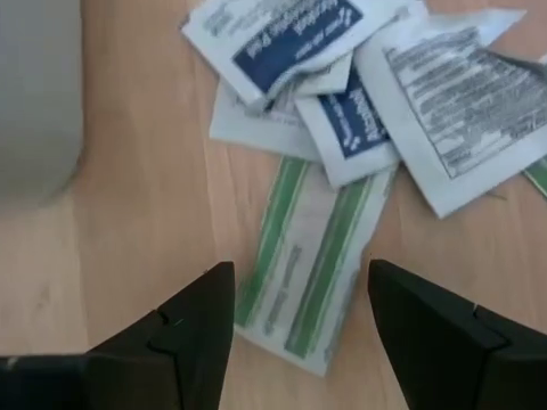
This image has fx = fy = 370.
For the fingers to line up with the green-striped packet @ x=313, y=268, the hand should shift 0.005 m right.
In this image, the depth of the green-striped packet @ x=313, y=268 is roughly 0.111 m.
